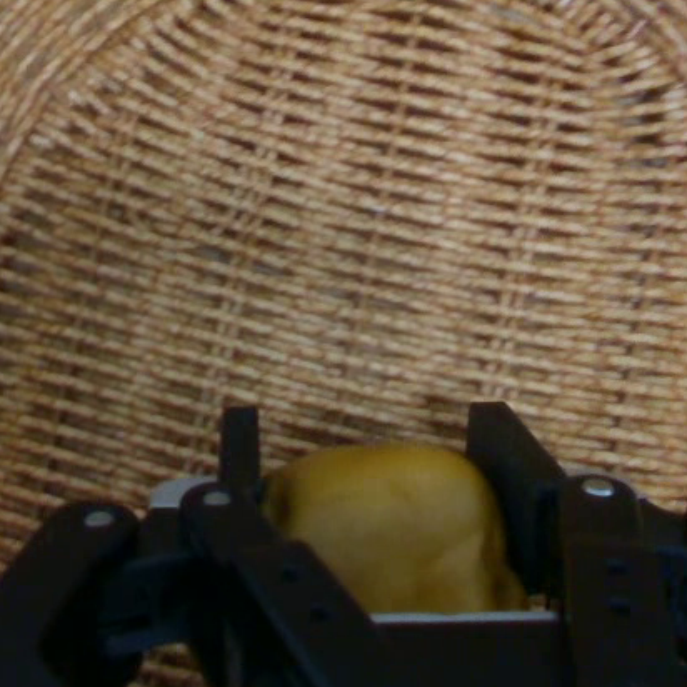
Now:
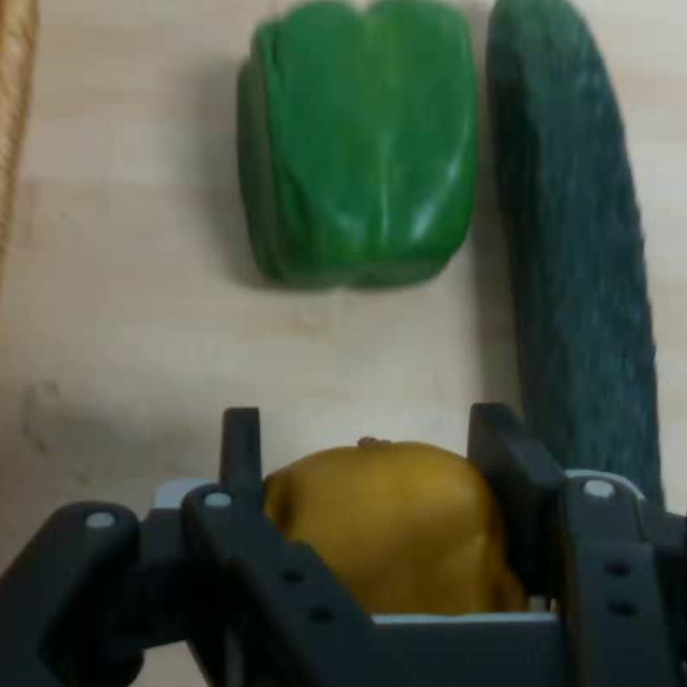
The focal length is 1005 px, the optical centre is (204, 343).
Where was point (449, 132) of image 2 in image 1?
out of view
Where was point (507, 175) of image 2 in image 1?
out of view
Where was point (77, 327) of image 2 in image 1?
out of view
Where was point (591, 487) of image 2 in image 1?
on the gripper
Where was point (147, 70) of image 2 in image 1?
out of view
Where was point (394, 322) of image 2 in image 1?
out of view
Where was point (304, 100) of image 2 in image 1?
out of view
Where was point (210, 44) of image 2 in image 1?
out of view
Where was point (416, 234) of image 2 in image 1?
out of view
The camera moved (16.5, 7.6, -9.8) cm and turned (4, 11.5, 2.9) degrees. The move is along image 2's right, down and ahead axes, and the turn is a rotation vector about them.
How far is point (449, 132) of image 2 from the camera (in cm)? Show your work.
Match in image 1: out of view, so can't triangulate
Depth by eye ≈ 28.5 cm
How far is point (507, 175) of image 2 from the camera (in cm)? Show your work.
Match in image 1: out of view, so can't triangulate
Depth by eye ≈ 33.3 cm
